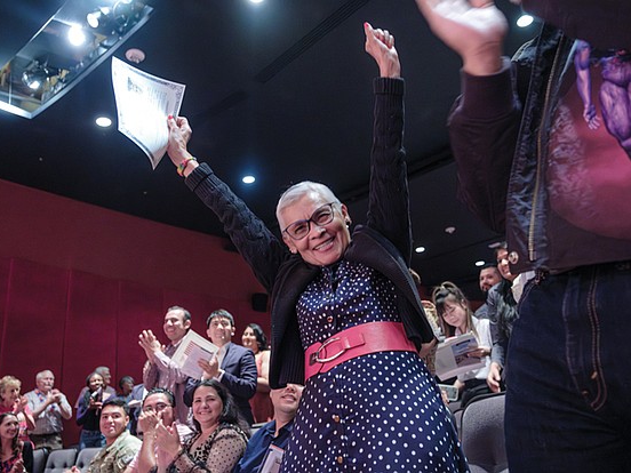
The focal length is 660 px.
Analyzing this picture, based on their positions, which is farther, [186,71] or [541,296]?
[186,71]

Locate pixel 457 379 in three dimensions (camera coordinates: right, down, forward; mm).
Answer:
(808, 814, 3720)

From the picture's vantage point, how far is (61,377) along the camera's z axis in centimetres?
718

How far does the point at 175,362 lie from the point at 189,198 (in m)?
4.55

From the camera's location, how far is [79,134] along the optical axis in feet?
21.0

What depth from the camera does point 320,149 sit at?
6.68 m

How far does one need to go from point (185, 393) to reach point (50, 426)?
3.19 m

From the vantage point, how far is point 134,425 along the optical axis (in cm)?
489

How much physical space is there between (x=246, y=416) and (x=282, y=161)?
362cm

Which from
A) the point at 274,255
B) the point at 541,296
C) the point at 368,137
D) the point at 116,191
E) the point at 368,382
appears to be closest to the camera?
the point at 541,296

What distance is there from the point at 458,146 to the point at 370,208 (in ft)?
2.24

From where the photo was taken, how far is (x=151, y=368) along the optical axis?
4047mm

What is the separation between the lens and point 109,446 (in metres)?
3.96

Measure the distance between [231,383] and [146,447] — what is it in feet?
1.89

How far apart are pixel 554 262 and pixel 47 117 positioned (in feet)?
20.0

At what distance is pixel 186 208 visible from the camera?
8.20 meters

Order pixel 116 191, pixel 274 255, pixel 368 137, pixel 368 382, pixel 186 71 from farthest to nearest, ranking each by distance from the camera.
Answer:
pixel 116 191 → pixel 368 137 → pixel 186 71 → pixel 274 255 → pixel 368 382

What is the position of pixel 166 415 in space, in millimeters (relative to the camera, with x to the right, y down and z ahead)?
(-788, 945, 3494)

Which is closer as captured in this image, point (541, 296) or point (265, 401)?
point (541, 296)

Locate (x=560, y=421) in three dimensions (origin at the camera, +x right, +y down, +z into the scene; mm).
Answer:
(255, 192, 679)

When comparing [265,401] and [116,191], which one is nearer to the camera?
[265,401]

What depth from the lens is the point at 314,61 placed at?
206 inches

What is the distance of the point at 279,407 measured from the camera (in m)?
2.78
